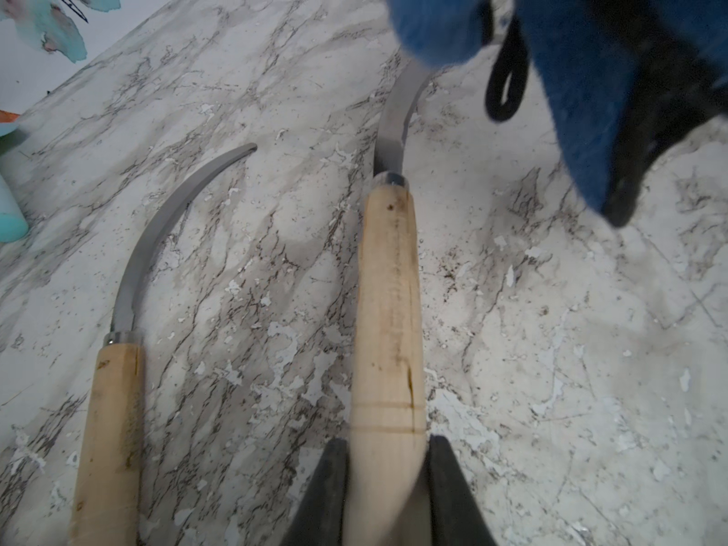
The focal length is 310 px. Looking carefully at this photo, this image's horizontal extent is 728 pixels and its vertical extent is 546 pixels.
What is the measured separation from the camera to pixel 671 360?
0.453ft

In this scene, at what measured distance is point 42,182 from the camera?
0.285m

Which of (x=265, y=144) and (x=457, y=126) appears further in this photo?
(x=265, y=144)

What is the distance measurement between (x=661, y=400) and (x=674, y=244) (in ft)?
0.272

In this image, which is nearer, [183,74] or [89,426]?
[89,426]

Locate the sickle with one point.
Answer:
(386,307)

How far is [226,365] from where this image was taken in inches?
6.97

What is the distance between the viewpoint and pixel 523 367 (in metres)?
0.148

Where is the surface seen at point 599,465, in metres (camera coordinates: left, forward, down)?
(-0.101, 0.126, 0.077)

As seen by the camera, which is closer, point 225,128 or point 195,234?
point 195,234

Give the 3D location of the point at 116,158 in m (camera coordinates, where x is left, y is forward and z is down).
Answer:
(0.218, 0.281, -0.094)

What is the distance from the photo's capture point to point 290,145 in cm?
24.9

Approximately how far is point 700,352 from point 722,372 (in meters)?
0.010

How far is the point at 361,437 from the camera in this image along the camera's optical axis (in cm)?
7.8

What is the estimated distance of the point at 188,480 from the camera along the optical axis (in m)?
0.154

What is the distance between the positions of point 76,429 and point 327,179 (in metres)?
0.205

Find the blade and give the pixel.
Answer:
(391, 128)

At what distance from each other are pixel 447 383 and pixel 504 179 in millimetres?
130

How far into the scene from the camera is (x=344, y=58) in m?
0.291
